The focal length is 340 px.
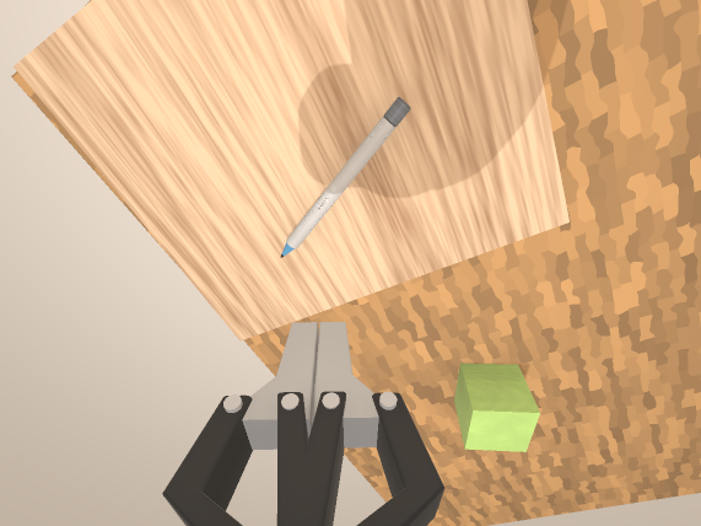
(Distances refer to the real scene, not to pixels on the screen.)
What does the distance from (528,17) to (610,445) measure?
1.422ft

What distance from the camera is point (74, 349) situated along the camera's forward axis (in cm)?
151.4

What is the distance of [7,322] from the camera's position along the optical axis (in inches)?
57.64

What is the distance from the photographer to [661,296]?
28.3cm

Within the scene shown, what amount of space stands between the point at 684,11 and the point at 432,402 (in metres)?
0.352

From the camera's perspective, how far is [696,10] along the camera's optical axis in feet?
0.642

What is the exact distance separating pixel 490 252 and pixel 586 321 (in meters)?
0.116

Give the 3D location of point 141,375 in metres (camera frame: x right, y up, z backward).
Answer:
(-0.963, -0.520, -1.564)

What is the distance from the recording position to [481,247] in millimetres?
273

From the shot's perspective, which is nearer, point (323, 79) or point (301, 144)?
point (323, 79)

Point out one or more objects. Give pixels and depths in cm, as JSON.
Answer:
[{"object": "marker", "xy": [348, 173], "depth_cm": 24.2}, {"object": "cube", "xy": [495, 407], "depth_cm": 28.9}]

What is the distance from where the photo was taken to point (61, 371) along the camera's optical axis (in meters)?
1.595

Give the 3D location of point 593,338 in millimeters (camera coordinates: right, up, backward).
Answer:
(222, -69, -309)

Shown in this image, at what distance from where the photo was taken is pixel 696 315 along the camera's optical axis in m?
0.289

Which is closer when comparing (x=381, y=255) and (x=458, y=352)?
(x=381, y=255)

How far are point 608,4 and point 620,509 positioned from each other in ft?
8.332

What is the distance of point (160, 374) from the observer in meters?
1.550
